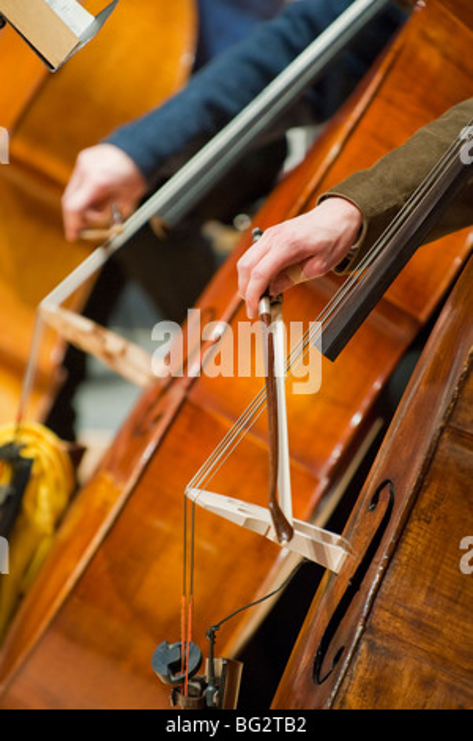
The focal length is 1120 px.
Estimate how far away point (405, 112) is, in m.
1.388
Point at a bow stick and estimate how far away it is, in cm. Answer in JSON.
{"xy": [278, 465], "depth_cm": 109.6}
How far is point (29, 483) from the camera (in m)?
1.581
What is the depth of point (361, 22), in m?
1.491
